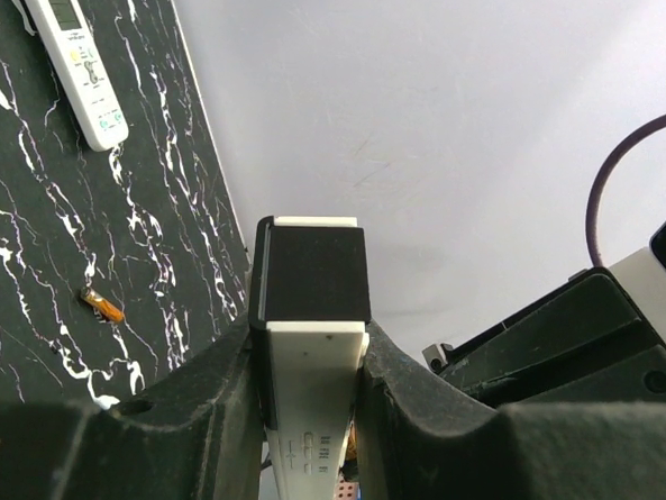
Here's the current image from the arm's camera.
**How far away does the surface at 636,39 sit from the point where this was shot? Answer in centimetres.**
Close to 62.5 centimetres.

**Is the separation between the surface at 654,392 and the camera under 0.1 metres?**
Nope.

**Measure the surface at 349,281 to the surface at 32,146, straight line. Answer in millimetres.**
That's roughly 334 millimetres.

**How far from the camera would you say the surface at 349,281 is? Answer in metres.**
Roughly 0.097 metres.

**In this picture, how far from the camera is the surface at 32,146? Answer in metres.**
0.337 metres.

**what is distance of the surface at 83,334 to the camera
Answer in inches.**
14.1 inches or so.

